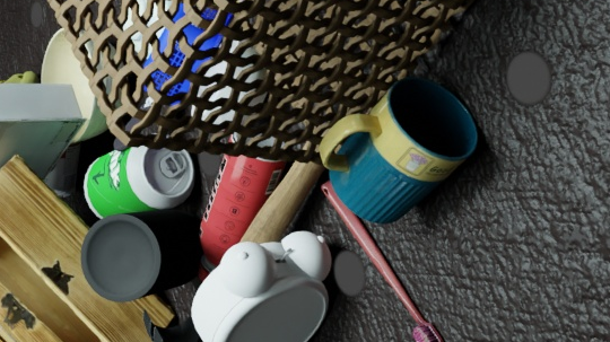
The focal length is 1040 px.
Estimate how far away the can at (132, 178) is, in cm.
123.1
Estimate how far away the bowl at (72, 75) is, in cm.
135.1
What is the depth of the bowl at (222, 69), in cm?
107.7
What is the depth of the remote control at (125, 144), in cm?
121.4
